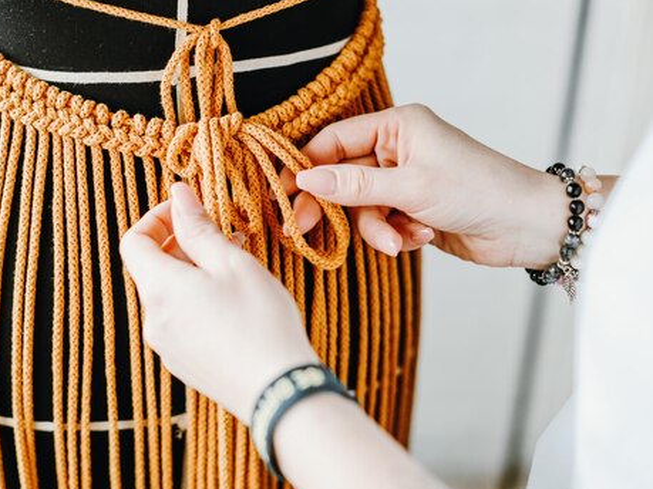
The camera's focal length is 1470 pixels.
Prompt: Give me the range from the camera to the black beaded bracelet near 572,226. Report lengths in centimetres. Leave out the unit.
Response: 85.6

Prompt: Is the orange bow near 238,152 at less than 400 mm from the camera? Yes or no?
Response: No.

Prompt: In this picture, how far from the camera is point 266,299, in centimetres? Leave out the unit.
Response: 70.3

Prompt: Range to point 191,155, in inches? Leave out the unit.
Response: 30.7

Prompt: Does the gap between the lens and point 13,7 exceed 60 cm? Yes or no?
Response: Yes.

